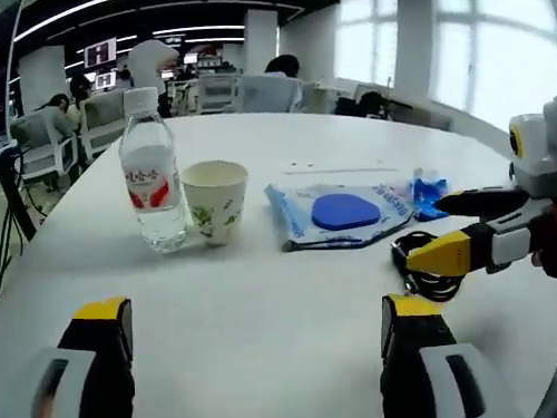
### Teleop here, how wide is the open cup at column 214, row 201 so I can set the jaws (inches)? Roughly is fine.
2 in

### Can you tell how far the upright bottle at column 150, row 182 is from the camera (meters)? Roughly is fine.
0.20 m

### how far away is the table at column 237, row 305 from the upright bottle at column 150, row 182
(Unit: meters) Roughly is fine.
0.14 m

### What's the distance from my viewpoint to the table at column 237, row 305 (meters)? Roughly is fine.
0.20 m

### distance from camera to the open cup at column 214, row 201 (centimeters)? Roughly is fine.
23 cm

